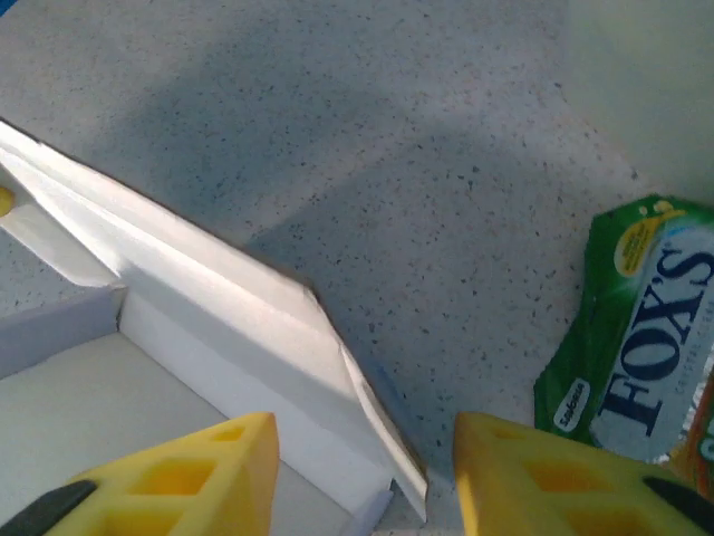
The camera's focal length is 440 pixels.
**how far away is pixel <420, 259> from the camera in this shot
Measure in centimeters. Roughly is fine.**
24 cm

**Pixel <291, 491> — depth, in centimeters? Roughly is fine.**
20 cm

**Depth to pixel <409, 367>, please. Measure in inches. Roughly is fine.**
8 in

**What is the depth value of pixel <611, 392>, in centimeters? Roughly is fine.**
17 cm

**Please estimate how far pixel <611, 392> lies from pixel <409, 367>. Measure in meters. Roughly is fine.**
0.09 m

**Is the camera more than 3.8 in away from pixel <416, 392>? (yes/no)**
Yes

